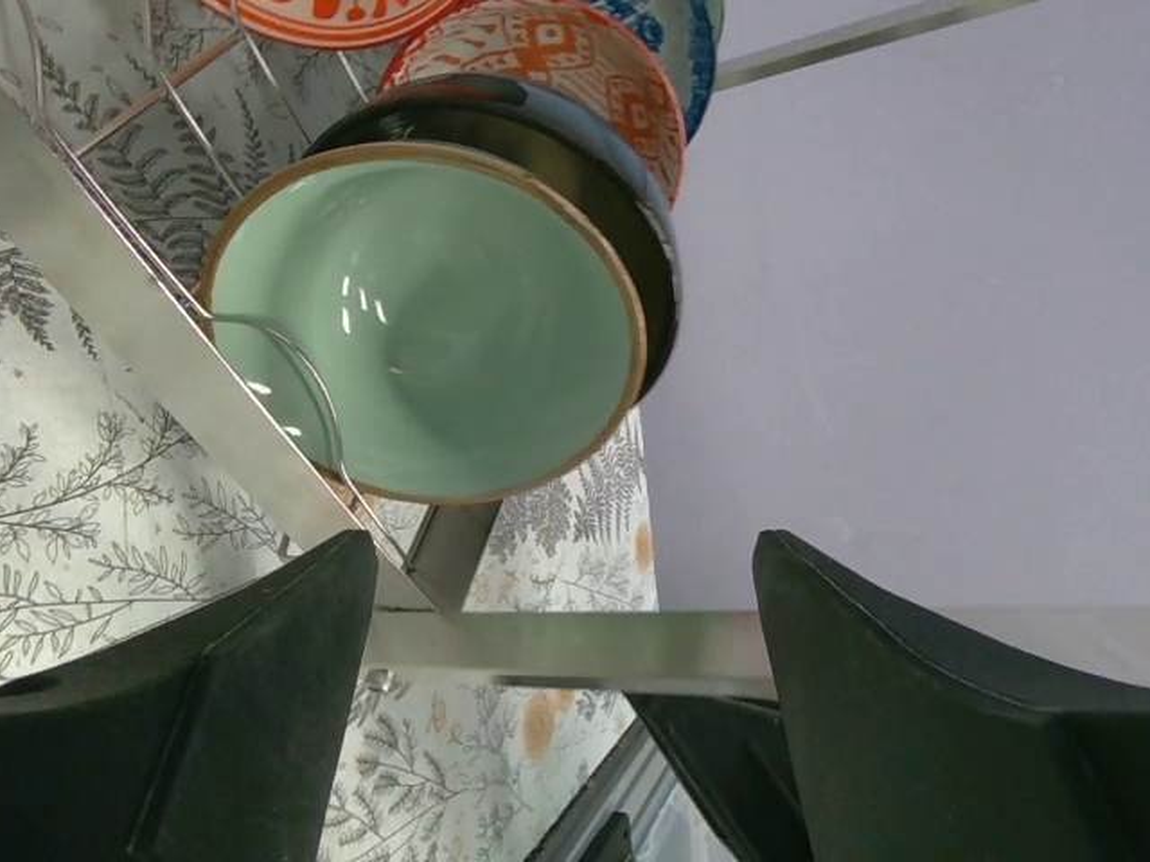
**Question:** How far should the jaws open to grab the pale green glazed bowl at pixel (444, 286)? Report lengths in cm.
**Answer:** Measured across, the pale green glazed bowl at pixel (444, 286) comes to 11.6 centimeters.

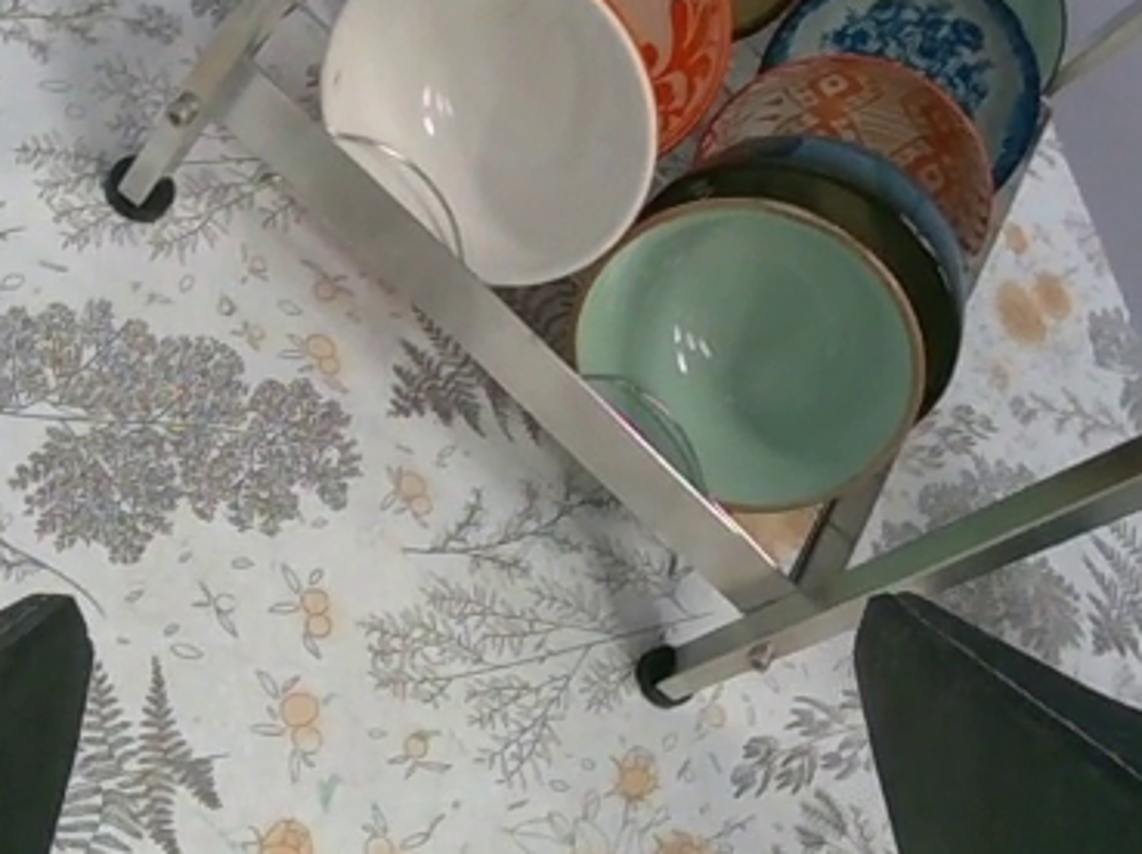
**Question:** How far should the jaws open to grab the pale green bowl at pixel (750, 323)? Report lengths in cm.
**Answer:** Measured across, the pale green bowl at pixel (750, 323) comes to 11.6 centimeters.

